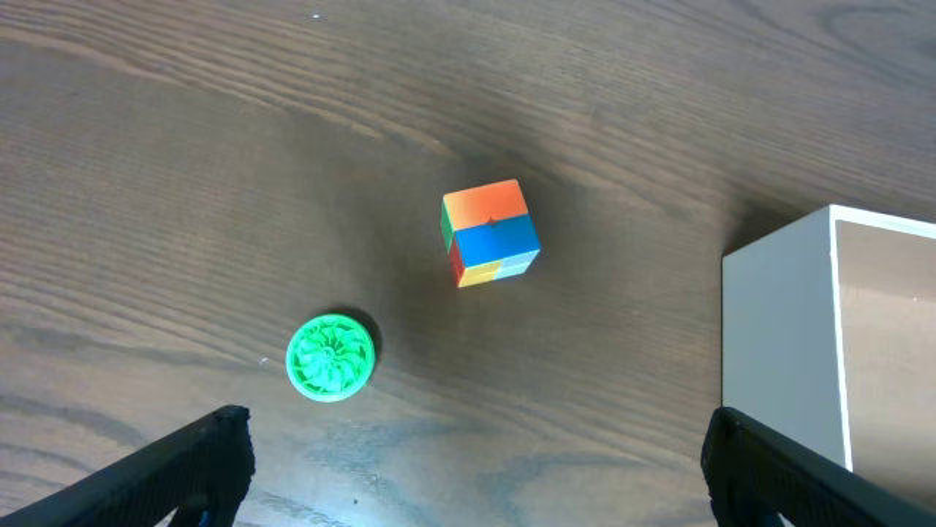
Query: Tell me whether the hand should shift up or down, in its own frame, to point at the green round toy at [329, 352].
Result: It's down in the gripper's frame.
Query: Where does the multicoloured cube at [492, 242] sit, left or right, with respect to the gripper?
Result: Pretty sure it's right.
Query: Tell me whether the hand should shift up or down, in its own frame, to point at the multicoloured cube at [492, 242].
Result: The gripper should go down.
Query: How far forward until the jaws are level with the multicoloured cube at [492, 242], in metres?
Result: Around 0.193 m forward.
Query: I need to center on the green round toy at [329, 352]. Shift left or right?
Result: Hmm, left.
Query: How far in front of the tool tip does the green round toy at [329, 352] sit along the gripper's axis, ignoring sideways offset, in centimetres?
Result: About 16.0 cm, forward only.
